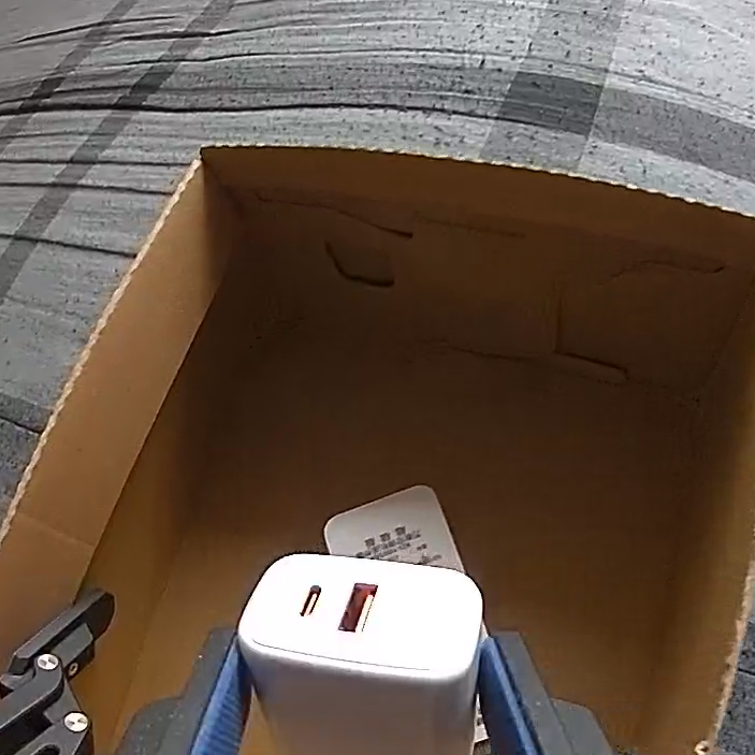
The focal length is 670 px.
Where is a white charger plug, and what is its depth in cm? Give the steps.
Location: (364, 654)
Endpoints: (250, 671), (475, 689)
Span in pixels = sqrt((475 - 250)^2 + (689 - 671)^2) = 226 px
Real span: about 3.8 cm
Distance from the camera = focal length * real span / span in pixels = 670 * 3.8 / 226 = 11.3 cm
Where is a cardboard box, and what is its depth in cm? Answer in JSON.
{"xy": [328, 330], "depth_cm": 32.0}
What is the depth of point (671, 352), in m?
0.25
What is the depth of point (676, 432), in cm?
27.3
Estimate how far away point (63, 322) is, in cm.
36.3
